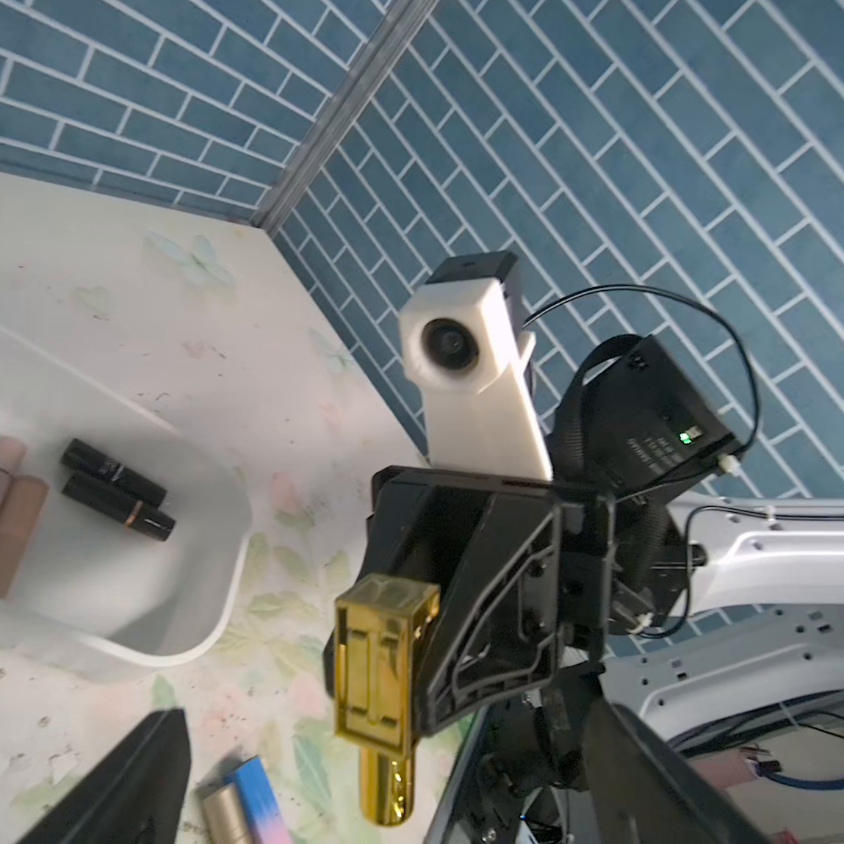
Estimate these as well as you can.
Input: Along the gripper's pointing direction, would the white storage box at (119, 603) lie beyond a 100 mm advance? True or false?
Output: True
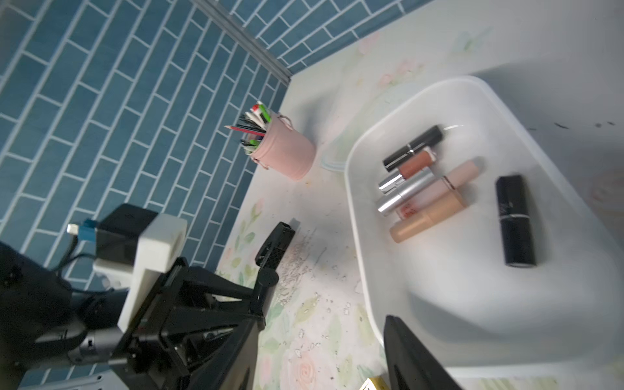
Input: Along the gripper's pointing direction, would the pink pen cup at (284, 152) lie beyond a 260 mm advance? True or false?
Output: True
